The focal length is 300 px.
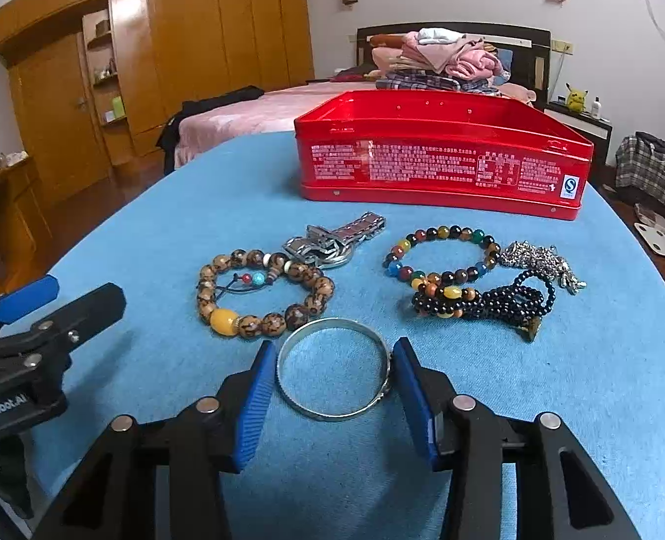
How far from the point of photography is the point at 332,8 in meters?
2.497

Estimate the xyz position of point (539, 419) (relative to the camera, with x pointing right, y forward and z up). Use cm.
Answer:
(5.6, 6.0, -4.0)

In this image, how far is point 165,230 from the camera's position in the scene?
0.793 feet

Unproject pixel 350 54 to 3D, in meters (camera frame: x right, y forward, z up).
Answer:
(0.191, 2.733, 2.377)

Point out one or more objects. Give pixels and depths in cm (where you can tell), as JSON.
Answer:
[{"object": "blue tablecloth", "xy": [581, 377], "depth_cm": 9.6}, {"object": "metal watch", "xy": [335, 241], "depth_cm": 17.9}, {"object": "open red tin", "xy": [438, 165], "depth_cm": 20.2}, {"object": "silver bangle", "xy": [335, 414]}, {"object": "brown wooden bead bracelet", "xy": [207, 298]}, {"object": "black bead strand", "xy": [498, 303]}]

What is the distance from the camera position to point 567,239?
0.575ft

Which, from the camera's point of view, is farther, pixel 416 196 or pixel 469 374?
pixel 416 196

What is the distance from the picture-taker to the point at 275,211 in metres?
0.239

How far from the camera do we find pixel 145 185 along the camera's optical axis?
2.158 meters

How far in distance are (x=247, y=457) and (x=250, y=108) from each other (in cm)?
141.9

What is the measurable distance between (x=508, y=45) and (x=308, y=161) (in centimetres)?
241.6

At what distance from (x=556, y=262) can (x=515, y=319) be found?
6.3cm

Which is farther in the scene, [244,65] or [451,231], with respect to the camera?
[244,65]

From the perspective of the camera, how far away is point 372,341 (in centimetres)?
13.2

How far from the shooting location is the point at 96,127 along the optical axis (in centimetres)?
222.3

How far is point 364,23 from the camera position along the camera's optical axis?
2357mm

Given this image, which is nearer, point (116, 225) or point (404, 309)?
point (404, 309)

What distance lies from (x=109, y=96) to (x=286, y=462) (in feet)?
11.375
